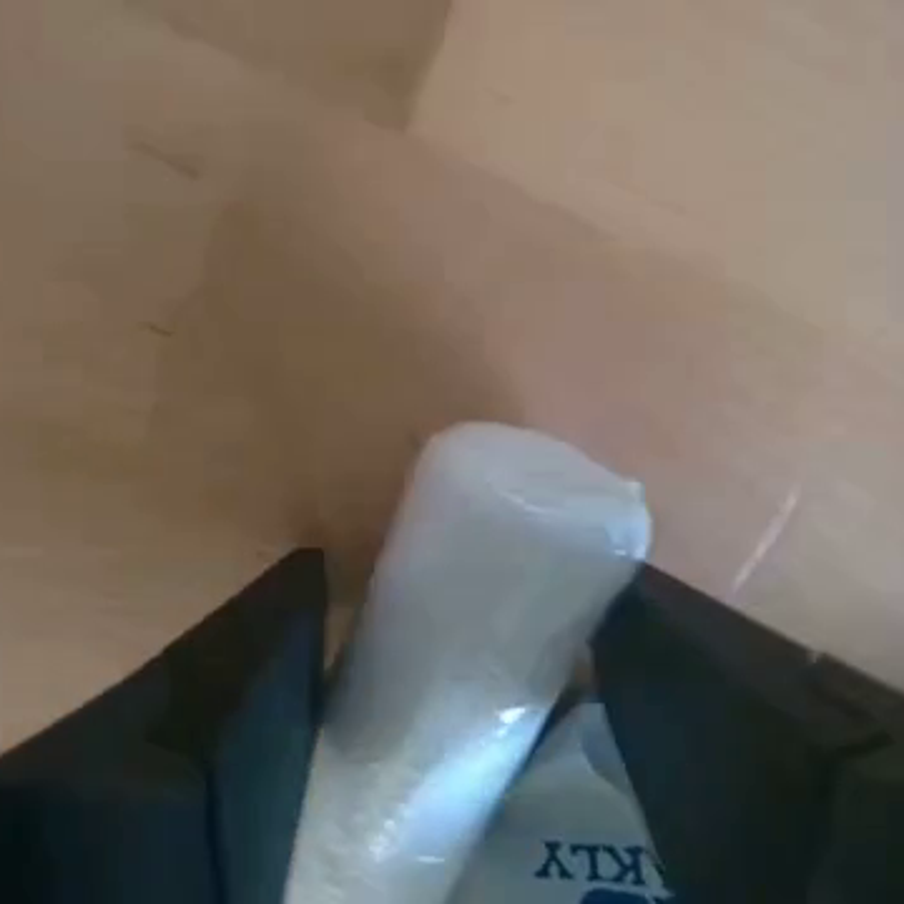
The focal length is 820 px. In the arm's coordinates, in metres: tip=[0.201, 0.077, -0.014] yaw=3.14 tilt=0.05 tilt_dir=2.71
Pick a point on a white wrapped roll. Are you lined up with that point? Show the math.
White wrapped roll: at (478, 626)
Spot straight below the gripper: (440, 590)
Offset right in the picture ≈ 0.001 m
Offset up in the picture ≈ 0.009 m (measured in the arm's xy plane; from this camera angle, the point appears below the landing spot)
Picture right, in the arm's axes = (cos(yaw), sin(yaw)) = (cos(3.14), sin(3.14)) = (-1.000, 0.002)
Picture up, in the arm's axes = (-sin(yaw), cos(yaw)) = (-0.002, -1.000)
Move = offset right × picture right + offset up × picture up = 0.001 × (-1.000, 0.002) + 0.009 × (-0.002, -1.000) = (-0.001, -0.009) m
New position = tip + move = (0.201, 0.077) + (-0.001, -0.009) = (0.200, 0.068) m
Length of the move = √((-0.001)² + (-0.009)²) = 0.009 m
Lined up (within 0.02 m)? 0.009 < 0.02, so yes
